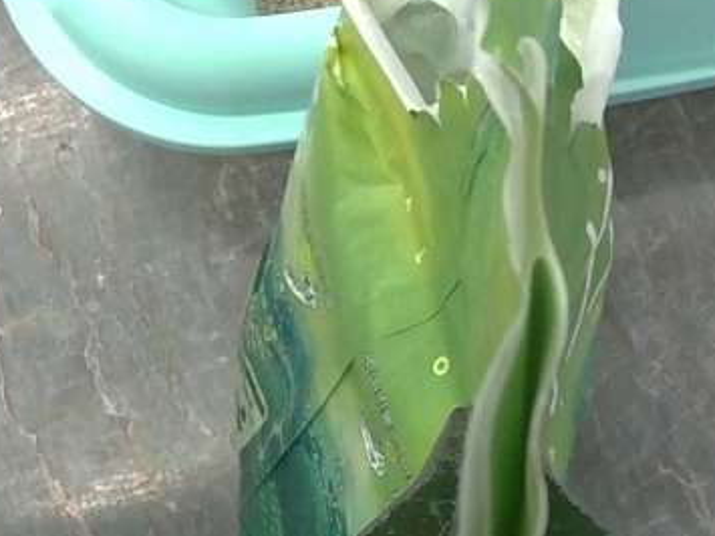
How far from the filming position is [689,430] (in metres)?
0.442

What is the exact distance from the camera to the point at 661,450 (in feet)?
1.444

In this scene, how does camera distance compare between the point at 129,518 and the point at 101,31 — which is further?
the point at 129,518

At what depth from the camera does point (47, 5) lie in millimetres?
335

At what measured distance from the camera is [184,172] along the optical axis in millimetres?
438

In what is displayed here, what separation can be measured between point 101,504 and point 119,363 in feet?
0.215

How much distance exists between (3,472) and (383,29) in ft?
1.036

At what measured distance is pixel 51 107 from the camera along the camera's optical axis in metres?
0.436

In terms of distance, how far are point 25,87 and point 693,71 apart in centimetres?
30.5

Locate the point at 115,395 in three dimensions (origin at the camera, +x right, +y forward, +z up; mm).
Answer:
(-110, 425, -60)

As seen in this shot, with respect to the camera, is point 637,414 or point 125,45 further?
point 637,414

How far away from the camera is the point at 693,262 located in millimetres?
452

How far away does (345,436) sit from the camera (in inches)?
8.24

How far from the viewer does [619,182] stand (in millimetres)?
453

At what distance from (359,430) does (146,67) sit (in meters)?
0.182

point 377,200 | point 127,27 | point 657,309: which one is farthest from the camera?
point 657,309

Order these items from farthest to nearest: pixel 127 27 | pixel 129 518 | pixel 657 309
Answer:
pixel 657 309, pixel 129 518, pixel 127 27

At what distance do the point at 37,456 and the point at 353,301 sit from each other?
274 millimetres

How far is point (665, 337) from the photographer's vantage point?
1.465 ft

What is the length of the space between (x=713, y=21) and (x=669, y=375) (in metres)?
0.193

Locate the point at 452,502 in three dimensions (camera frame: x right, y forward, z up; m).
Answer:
(0.011, 0.099, -0.027)

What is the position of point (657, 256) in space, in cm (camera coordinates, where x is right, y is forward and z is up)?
(16.2, 45.1, 0.6)
